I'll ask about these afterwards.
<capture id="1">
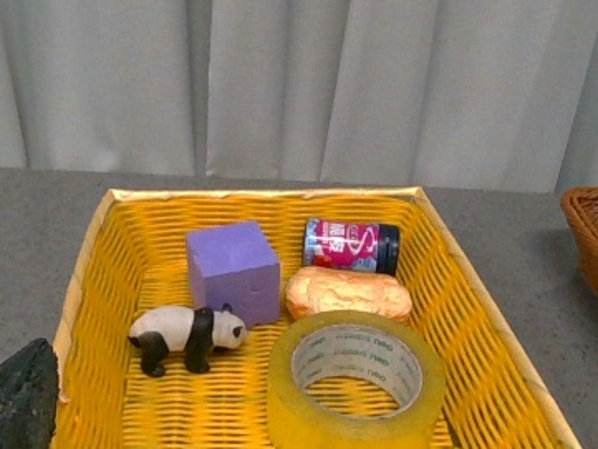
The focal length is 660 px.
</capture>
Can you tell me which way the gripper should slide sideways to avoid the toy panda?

Right.

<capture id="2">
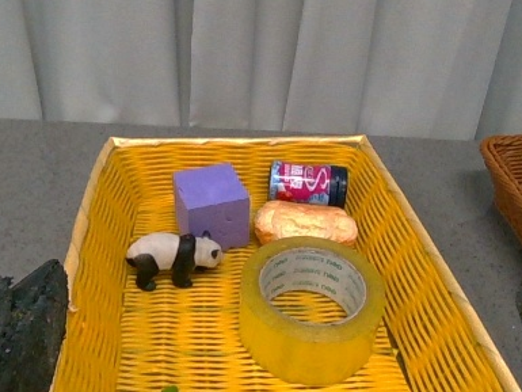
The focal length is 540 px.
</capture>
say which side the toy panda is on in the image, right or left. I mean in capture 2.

Left.

